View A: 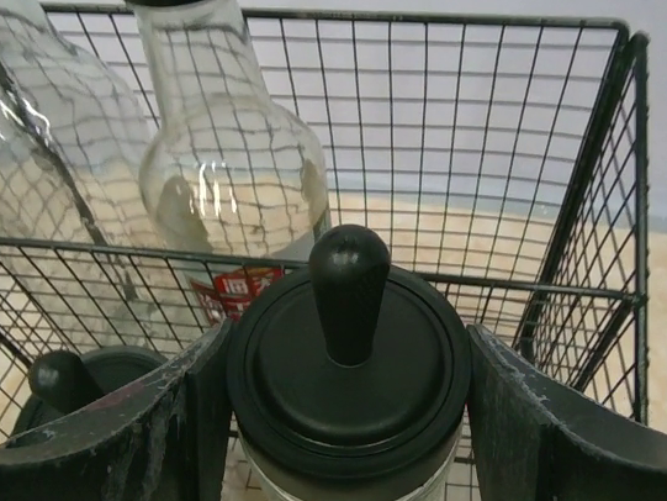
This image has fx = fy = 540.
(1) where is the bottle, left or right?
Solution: left
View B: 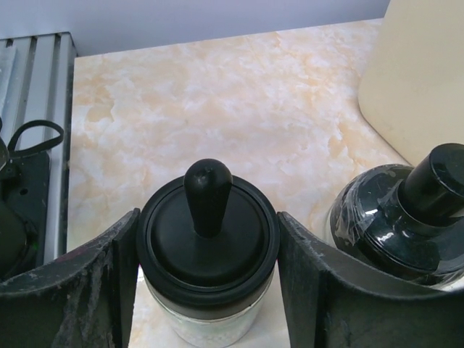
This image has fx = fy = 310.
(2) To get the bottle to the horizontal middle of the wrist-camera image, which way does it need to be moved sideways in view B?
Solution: left
